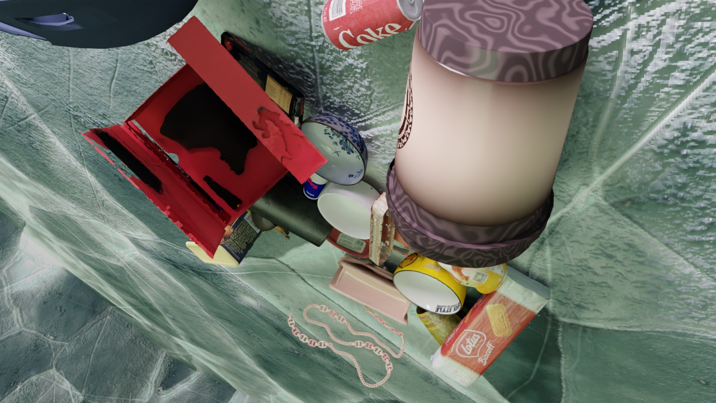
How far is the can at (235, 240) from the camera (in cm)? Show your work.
Endpoints: (201, 260), (259, 228)
True size ≈ 13.5 cm
Apparent size = √((259 - 201)² + (260 - 228)²) = 66 px
Focal length ≈ 510 px
Depth = focal length · true size / apparent size = 510 · 13.5 / 66 = 104.3 cm
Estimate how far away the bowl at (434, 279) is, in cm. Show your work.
Endpoints: (400, 262), (460, 310)
True size ≈ 12.1 cm
Apparent size = √((460 - 400)² + (310 - 262)²) = 77 px
Depth = focal length · true size / apparent size = 510 · 12.1 / 77 = 80.1 cm
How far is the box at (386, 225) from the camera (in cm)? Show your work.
Endpoints: (384, 192), (409, 248)
True size ≈ 8.8 cm
Apparent size = √((409 - 384)² + (248 - 192)²) = 61 px
Depth = focal length · true size / apparent size = 510 · 8.8 / 61 = 73.6 cm
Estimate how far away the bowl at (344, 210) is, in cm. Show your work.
Endpoints: (319, 196), (379, 196)
True size ≈ 9.2 cm
Apparent size = 379 - 319 = 60 px
Depth = focal length · true size / apparent size = 510 · 9.2 / 60 = 78.2 cm
